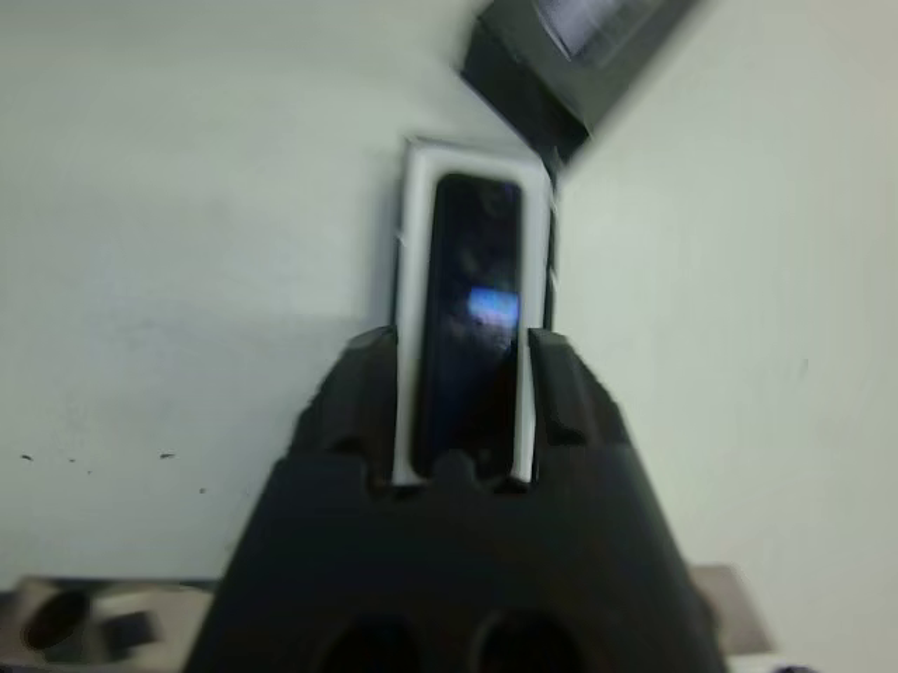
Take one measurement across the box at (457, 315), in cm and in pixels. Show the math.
True span: about 4.7 cm
Opposite edges: (390, 311), (547, 321)
Span in the image = sqrt((547 - 390)^2 + (321 - 311)^2) = 157 px
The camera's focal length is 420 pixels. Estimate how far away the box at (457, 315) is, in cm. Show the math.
Depth = focal length * true span / span in the image = 420 * 4.7 / 157 = 12.6 cm
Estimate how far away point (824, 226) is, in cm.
18.1
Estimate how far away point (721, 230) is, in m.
0.170
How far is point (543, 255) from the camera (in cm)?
12.8
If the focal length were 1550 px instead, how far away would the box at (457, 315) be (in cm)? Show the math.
Depth = focal length * true span / span in the image = 1550 * 4.7 / 157 = 46.4 cm
